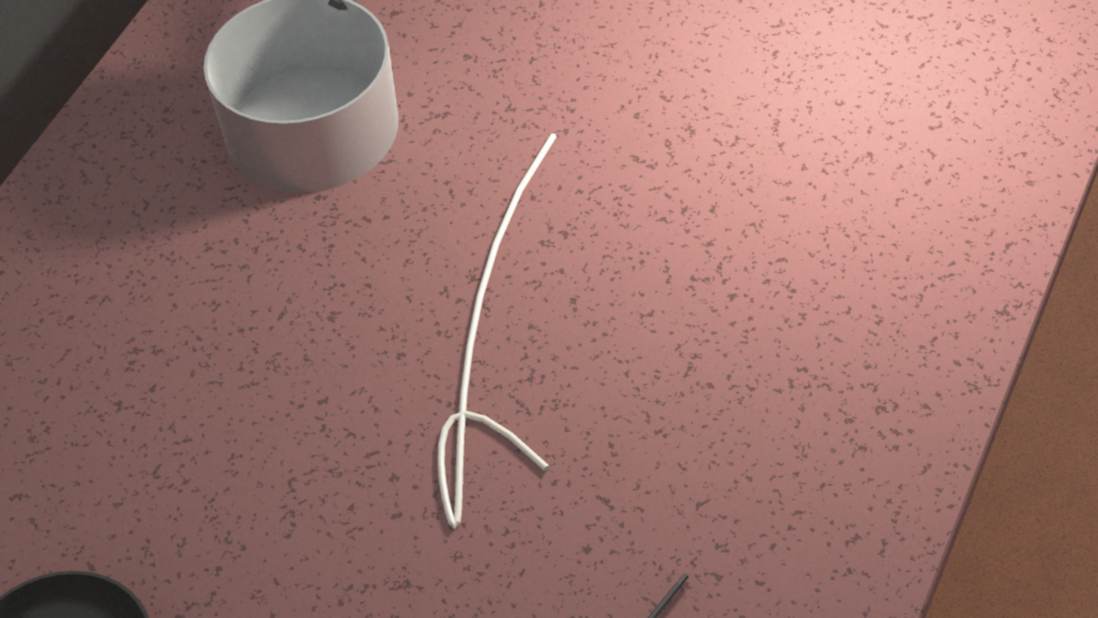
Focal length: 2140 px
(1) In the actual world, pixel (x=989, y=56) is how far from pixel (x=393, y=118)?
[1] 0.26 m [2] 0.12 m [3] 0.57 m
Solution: 3
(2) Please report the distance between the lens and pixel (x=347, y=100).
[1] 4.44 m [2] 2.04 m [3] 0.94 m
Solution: 2
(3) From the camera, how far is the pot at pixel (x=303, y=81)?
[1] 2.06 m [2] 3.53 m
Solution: 1
